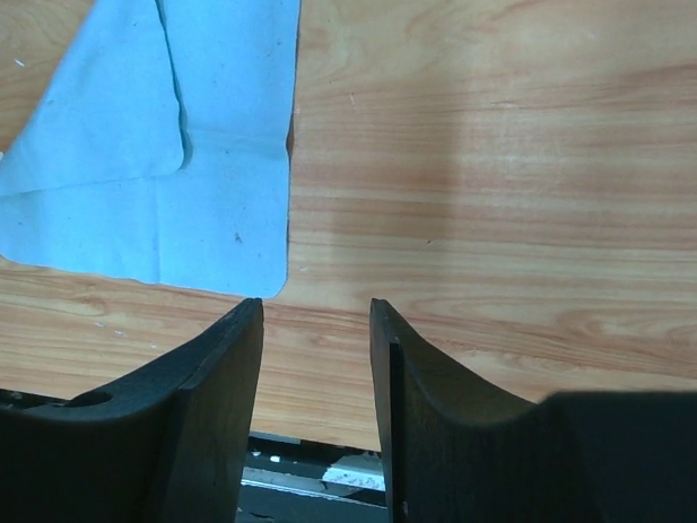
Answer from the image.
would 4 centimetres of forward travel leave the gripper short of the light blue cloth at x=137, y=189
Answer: yes
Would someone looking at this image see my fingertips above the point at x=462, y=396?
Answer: Yes.
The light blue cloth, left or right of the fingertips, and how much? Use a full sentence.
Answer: To line the gripper up with the light blue cloth, it needs to move 7.5 centimetres to the left.
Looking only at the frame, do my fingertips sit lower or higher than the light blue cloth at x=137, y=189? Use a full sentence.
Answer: In the frame, the fingertips appear lower than the light blue cloth at x=137, y=189.
